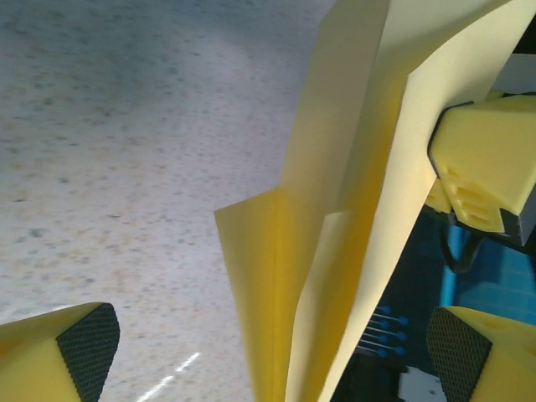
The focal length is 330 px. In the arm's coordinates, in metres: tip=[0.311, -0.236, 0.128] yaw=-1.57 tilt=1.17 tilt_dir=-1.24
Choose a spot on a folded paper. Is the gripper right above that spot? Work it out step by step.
Folded paper: pixel (352, 209)
Going straight down, the gripper lands at: (32, 259)
Error right in the picture ≈ 0.010 m
Error up in the picture ≈ 0.032 m
Picture right, in the arm's axes = (cos(yaw), sin(yaw)) = (cos(-1.57), sin(-1.57)) = (0.001, -1.000)
Picture up, in the arm's axes = (-sin(yaw), cos(yaw)) = (1.000, 0.001)
Move = error right · picture right + error up · picture up = 0.010 · (0.001, -1.000) + 0.032 · (1.000, 0.001) = (0.032, -0.010) m
Goal = tip + move = (0.311, -0.236) + (0.032, -0.010) = (0.343, -0.246) m
Length of the move = √(0.032² + (-0.010)²) = 0.034 m
Lined up (within 0.02 m)? 0.034 ≥ 0.02, so no
